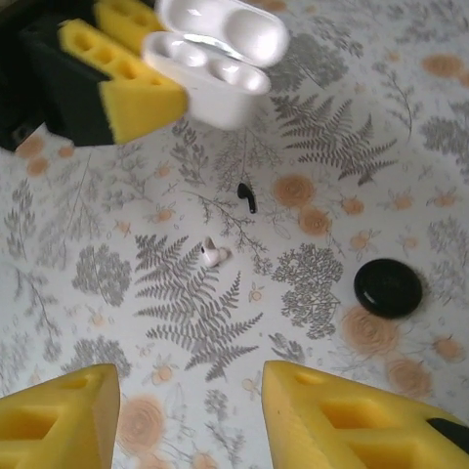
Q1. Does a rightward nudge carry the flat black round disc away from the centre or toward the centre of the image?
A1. away from the centre

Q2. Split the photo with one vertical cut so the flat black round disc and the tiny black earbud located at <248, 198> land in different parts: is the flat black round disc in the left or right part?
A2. right

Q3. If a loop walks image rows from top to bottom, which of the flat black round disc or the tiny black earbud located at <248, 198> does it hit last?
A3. the flat black round disc

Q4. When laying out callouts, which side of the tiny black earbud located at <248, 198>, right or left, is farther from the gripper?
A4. right

